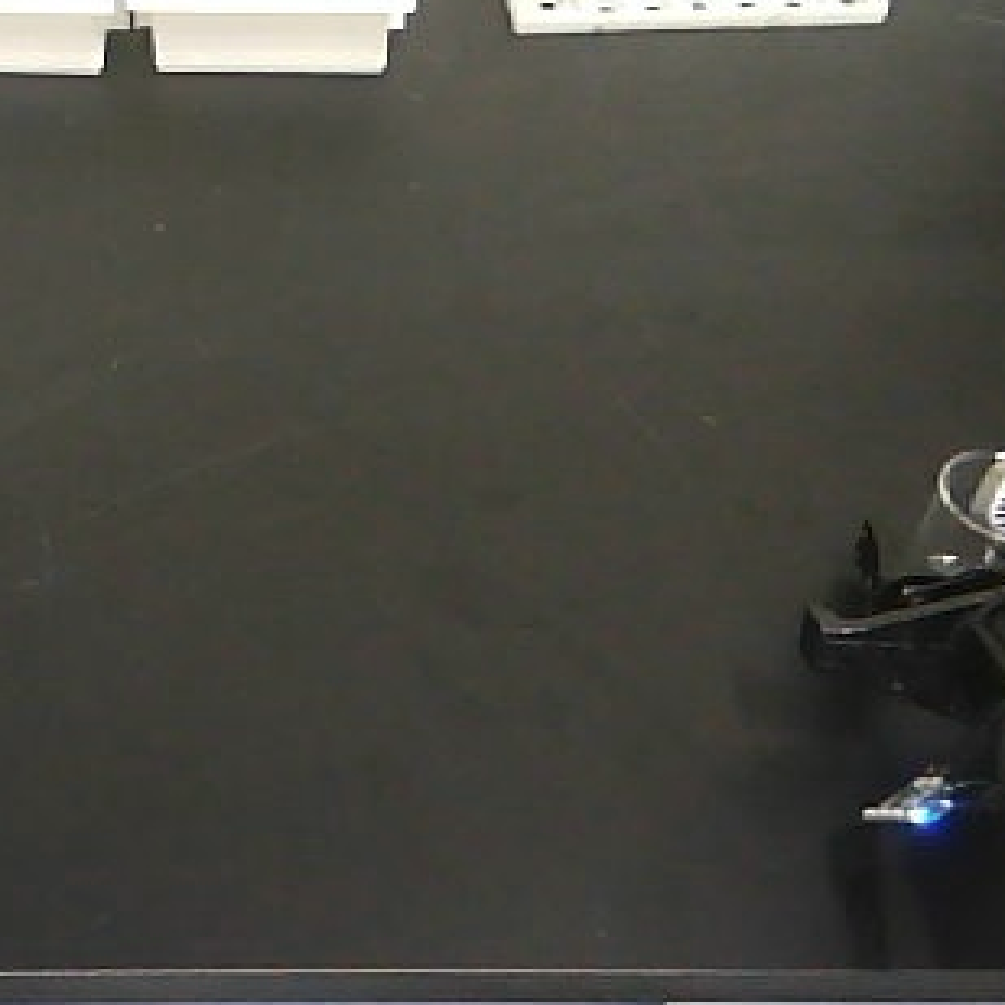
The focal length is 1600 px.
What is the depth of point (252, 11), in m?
0.85
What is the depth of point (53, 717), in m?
0.62
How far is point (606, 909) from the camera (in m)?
0.57
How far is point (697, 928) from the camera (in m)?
0.57
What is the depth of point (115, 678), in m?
0.63
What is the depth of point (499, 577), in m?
0.67
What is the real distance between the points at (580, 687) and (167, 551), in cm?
18.1
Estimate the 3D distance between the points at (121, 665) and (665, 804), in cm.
21.7
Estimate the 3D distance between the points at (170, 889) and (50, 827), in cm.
5.3
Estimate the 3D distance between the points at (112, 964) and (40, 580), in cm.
17.6
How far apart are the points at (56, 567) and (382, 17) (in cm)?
37.9
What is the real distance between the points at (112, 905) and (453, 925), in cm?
12.2
